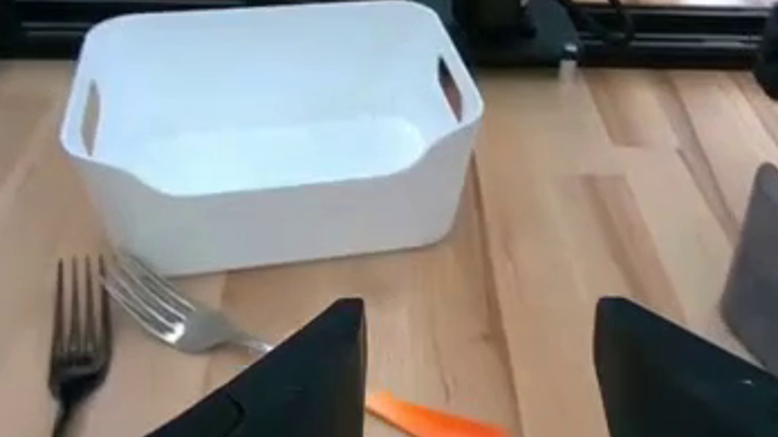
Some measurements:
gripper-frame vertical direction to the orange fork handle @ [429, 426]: Down.
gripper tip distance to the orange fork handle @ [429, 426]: 21 cm.
